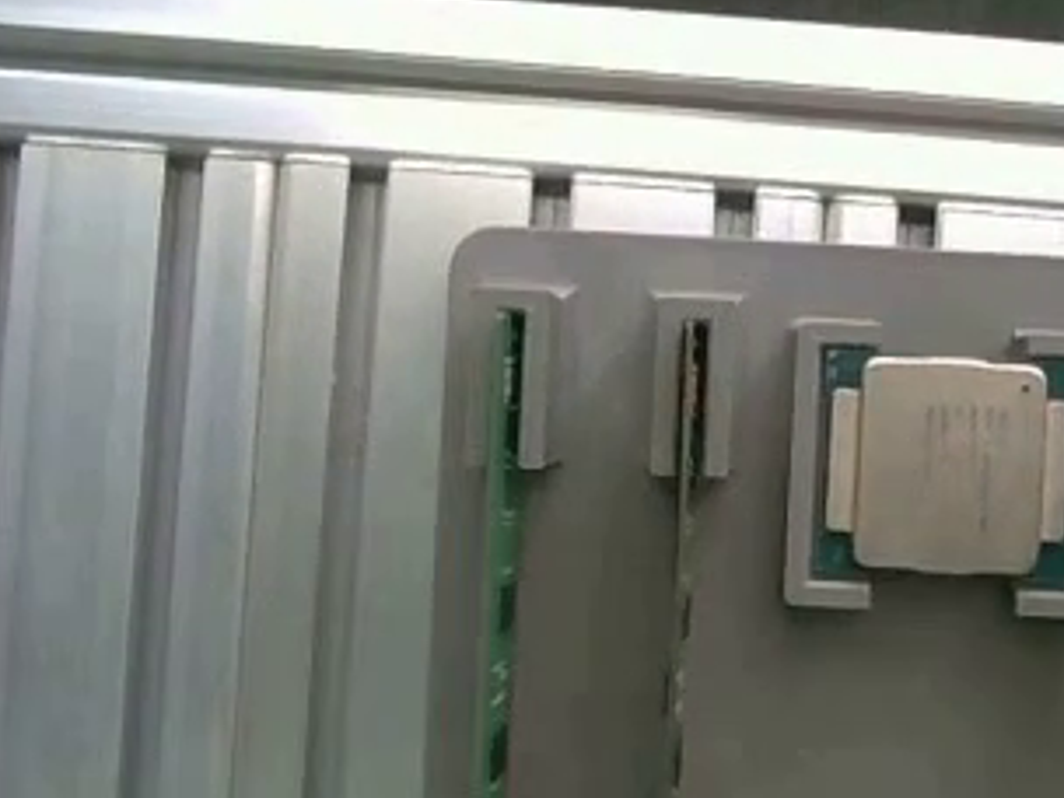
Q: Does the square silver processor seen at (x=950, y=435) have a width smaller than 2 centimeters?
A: No
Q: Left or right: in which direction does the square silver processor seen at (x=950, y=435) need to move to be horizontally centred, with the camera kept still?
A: Left
